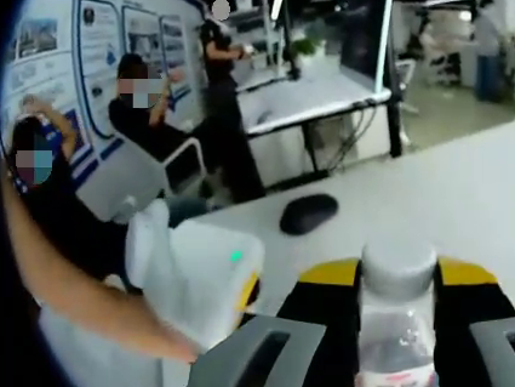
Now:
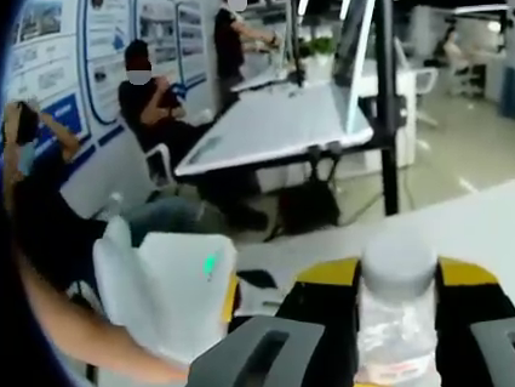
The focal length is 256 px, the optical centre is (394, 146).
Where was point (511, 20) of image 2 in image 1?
[481, 8]
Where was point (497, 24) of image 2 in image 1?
[468, 14]
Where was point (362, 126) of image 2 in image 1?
[383, 89]
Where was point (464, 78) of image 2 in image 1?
[440, 67]
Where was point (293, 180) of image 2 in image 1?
[292, 172]
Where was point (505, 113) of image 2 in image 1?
[482, 97]
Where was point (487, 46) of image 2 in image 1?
[460, 35]
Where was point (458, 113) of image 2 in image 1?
[437, 100]
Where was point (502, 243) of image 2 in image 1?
[484, 164]
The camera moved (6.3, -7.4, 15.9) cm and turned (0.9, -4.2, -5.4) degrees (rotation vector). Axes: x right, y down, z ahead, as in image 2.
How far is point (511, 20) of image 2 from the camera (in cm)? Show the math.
Same point in image 1: (481, 8)
Lens distortion: too large to triangulate
Estimated depth ≈ 276.8 cm
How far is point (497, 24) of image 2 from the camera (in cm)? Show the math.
Same point in image 1: (468, 14)
Lens distortion: too large to triangulate
Estimated depth ≈ 408.1 cm
